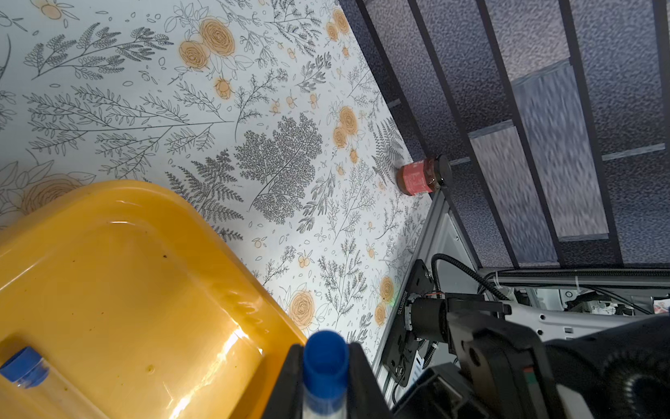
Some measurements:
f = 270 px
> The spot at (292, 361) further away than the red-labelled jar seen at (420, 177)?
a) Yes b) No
b
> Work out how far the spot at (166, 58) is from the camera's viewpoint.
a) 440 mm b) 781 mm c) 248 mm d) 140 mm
c
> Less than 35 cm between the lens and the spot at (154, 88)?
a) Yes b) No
a
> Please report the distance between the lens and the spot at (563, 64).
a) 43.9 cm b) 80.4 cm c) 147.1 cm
a
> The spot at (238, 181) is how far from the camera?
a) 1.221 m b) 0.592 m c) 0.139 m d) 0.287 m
d
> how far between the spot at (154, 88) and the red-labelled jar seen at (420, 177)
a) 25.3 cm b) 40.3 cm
b
